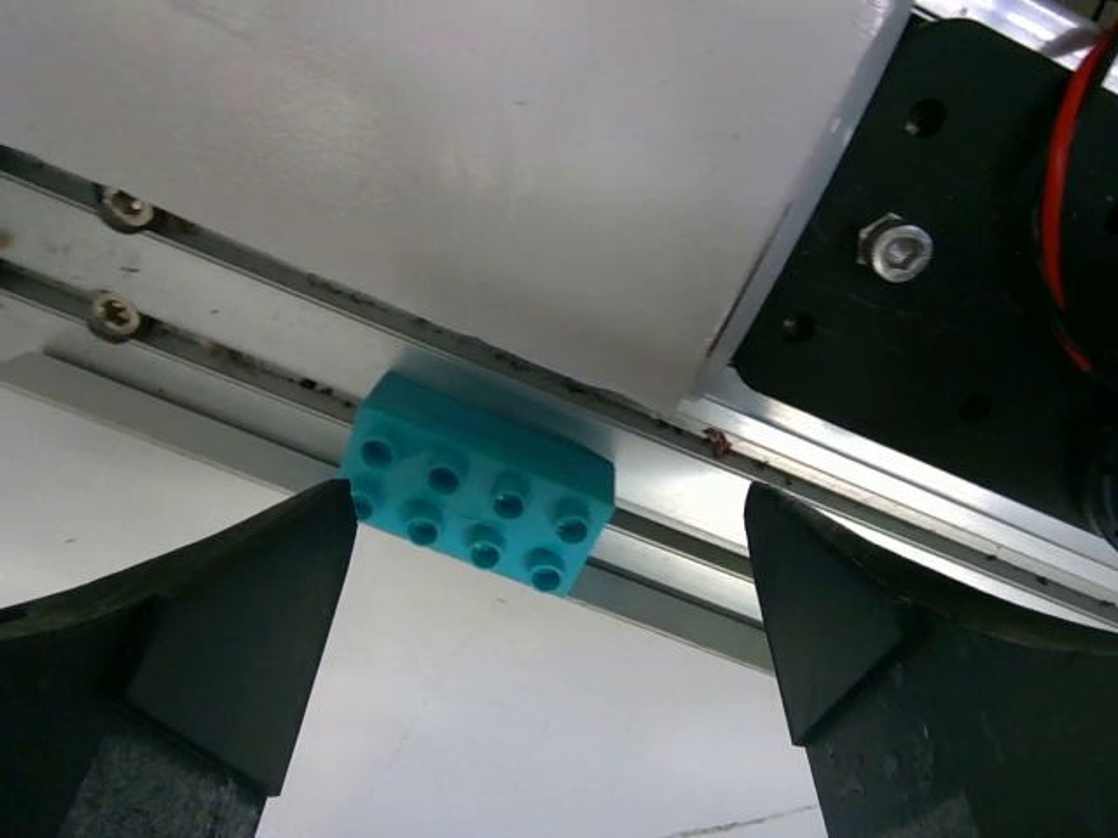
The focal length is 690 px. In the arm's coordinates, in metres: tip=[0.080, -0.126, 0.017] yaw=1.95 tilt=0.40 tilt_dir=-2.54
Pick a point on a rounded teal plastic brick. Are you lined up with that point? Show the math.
Rounded teal plastic brick: pixel (510, 498)
Going straight down, the gripper lands at: (552, 478)
Offset right in the image ≈ -0.010 m
Offset up in the image ≈ -0.006 m
Image right, in the arm's axes = (cos(yaw), sin(yaw)) = (cos(1.95), sin(1.95)) = (-0.370, 0.929)
Image up, in the arm's axes = (-sin(yaw), cos(yaw)) = (-0.929, -0.370)
Move = offset right * image right + offset up * image up = -0.010 * (-0.370, 0.929) + (-0.006) * (-0.929, -0.370) = (0.009, -0.007) m
New position = tip + move = (0.080, -0.126) + (0.009, -0.007) = (0.089, -0.133) m
Length of the move = sqrt(0.009^2 + (-0.007)^2) = 0.011 m
Lined up (within 0.02 m)? 0.011 < 0.02, so yes
